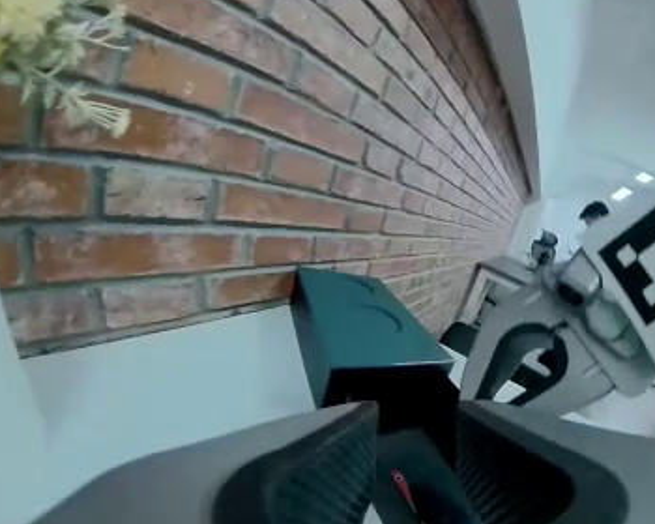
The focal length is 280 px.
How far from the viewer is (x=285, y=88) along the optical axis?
0.33 meters

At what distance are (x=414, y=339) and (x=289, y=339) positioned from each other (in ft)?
0.57

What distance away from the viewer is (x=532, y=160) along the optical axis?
4.150ft

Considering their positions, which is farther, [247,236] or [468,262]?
[468,262]

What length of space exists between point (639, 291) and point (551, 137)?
5.723 ft

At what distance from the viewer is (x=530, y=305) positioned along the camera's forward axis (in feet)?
0.52

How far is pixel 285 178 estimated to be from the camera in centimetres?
38.9

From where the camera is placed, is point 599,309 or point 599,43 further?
point 599,43

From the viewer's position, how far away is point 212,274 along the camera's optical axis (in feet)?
1.21

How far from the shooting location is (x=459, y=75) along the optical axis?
0.58 metres

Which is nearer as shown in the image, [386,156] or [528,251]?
[386,156]

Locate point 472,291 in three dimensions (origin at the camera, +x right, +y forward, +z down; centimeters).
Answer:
(87.1, 155.2, 18.0)

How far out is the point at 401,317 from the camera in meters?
0.38

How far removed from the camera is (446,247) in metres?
0.99

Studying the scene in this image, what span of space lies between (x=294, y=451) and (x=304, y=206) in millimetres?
385

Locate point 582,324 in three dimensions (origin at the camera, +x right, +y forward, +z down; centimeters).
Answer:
(15.4, 12.5, 4.0)

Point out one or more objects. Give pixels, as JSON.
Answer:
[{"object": "red knife", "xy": [405, 493]}]

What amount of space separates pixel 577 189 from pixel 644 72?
1597 mm
